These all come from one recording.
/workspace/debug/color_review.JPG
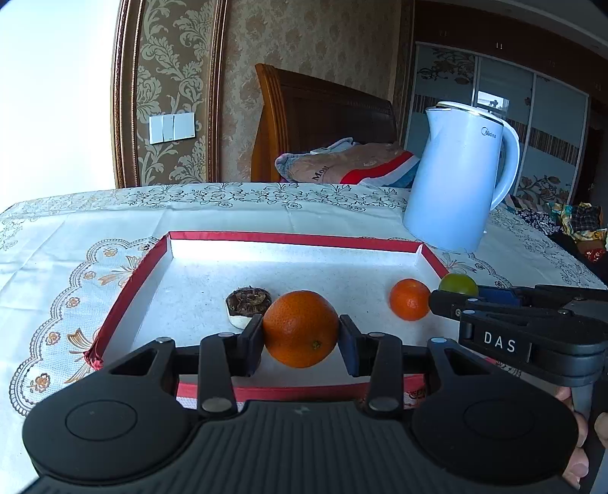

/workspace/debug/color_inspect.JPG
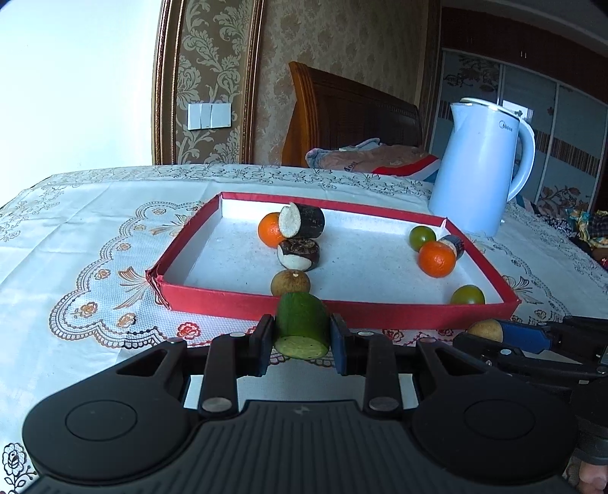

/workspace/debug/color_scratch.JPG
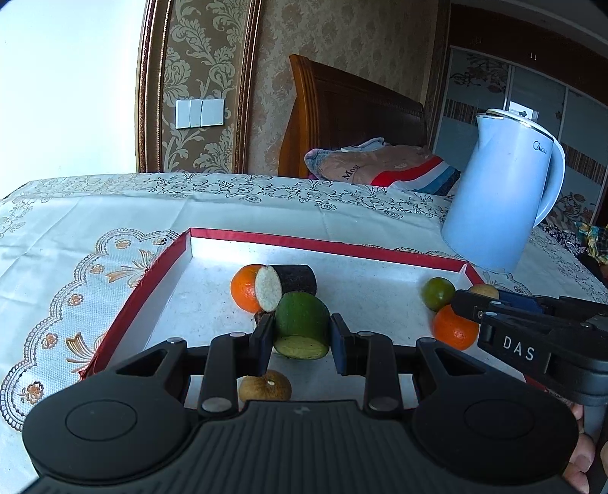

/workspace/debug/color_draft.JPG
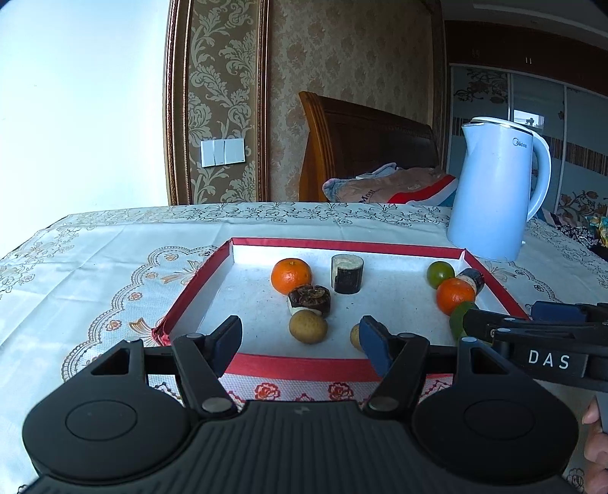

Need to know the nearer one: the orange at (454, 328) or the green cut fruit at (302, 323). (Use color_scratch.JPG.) The green cut fruit.
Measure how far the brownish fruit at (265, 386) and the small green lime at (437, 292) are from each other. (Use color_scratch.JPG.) 18.5 centimetres.
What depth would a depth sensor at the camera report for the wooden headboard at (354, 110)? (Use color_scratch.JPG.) 132.1 centimetres.
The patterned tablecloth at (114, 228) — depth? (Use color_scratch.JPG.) 31.7 centimetres.
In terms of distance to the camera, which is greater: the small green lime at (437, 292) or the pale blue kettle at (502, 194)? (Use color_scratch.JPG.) The pale blue kettle.
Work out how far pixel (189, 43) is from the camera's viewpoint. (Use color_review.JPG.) 69.4 centimetres.
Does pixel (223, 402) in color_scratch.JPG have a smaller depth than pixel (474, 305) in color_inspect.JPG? Yes.
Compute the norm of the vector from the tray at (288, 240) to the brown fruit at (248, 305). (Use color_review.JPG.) 11.5 centimetres.
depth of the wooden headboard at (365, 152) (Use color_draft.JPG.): 145.5 centimetres.
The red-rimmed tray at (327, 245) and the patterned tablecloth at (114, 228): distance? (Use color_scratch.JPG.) 27.5 centimetres.
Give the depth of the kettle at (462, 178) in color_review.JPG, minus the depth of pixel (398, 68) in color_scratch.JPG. -134.6 centimetres.
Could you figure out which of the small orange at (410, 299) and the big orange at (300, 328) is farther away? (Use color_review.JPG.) The small orange.
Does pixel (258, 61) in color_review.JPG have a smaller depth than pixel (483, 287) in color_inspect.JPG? No.
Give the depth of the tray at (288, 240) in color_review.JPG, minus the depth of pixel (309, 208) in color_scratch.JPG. -11.0 centimetres.
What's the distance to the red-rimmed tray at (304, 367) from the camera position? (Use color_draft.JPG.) 18.2 centimetres.
